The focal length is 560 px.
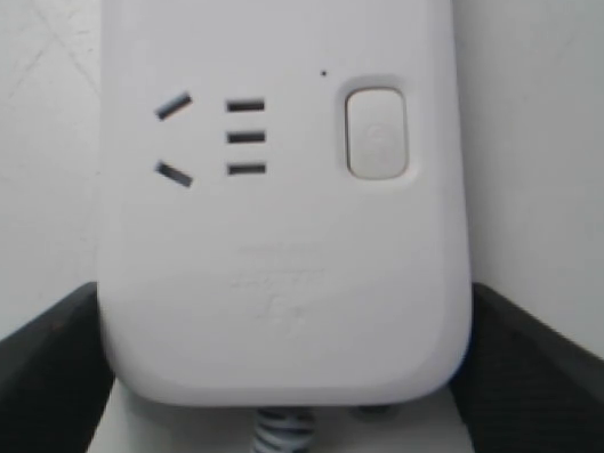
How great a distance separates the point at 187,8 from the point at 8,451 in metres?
0.083

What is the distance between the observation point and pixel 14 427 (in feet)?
0.281

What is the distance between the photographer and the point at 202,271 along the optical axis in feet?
0.338

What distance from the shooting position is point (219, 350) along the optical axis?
0.103 metres

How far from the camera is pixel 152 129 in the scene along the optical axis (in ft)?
0.346

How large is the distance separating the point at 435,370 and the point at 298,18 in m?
0.068

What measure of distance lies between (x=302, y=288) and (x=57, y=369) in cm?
4.4

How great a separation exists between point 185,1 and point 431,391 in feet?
0.273

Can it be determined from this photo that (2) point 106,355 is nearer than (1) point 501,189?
Yes

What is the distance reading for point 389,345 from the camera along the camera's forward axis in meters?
0.091

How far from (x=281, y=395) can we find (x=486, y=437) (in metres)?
0.045

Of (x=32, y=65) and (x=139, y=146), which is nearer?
(x=139, y=146)

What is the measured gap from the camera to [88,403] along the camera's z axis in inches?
2.80

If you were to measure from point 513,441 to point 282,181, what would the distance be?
0.057 m

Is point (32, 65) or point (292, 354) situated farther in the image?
point (32, 65)

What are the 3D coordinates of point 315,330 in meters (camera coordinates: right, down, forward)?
(0.002, 0.019, 0.102)

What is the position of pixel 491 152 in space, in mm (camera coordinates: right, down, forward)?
(50, -20, 150)

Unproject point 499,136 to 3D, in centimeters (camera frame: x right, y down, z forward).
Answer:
(5.2, -2.4, 15.1)

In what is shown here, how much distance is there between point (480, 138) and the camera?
0.151 m

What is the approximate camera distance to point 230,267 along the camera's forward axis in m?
0.103

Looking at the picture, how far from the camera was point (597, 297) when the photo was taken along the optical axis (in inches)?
5.76
